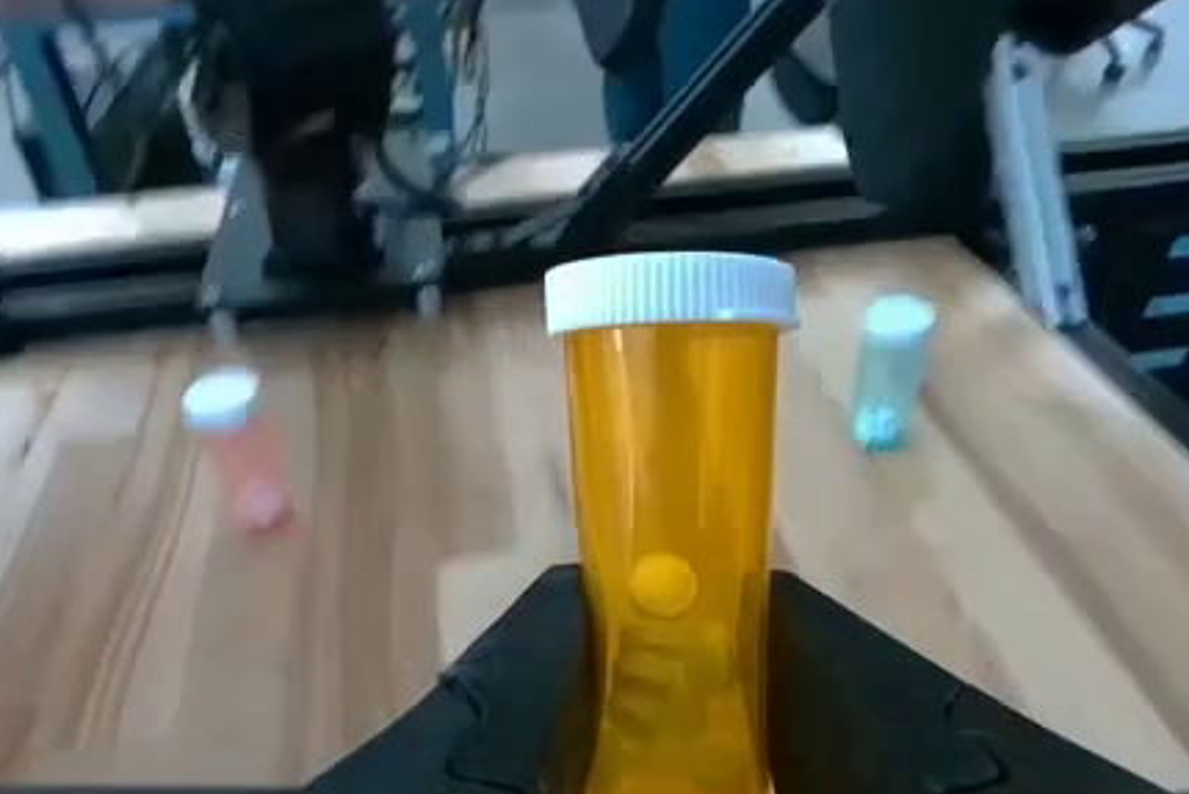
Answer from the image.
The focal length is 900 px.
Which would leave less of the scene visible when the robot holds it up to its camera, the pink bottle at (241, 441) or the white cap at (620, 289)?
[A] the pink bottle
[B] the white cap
[A] the pink bottle
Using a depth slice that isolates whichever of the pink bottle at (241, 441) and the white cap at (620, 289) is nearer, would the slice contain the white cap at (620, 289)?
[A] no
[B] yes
[B] yes
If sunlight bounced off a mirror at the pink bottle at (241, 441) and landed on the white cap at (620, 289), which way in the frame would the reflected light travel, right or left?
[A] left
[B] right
[B] right
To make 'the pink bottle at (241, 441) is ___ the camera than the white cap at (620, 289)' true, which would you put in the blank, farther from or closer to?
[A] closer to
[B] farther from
[B] farther from
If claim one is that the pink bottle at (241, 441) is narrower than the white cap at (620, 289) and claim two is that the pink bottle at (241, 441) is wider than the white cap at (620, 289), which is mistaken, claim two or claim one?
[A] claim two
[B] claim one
[B] claim one
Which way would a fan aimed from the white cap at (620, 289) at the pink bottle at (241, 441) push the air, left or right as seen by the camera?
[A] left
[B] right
[A] left
